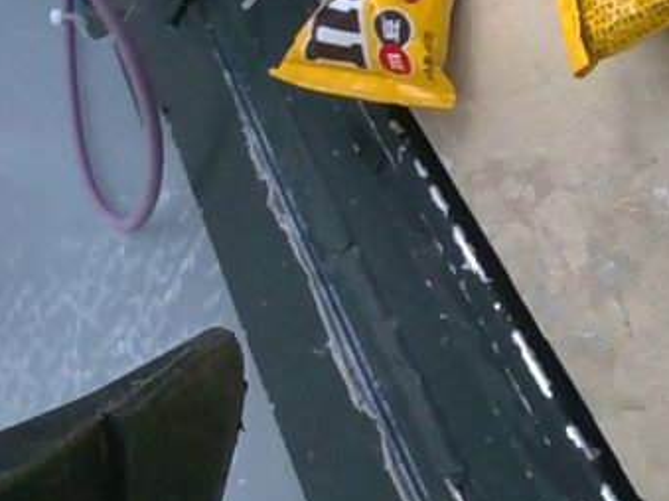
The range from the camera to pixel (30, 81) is 56.9 cm.
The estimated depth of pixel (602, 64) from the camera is 23.6 cm.
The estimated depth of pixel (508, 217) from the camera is 25.9 cm.
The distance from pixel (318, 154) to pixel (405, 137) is 4.7 cm.
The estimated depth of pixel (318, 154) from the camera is 33.4 cm.
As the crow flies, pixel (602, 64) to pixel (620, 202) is 4.1 cm.
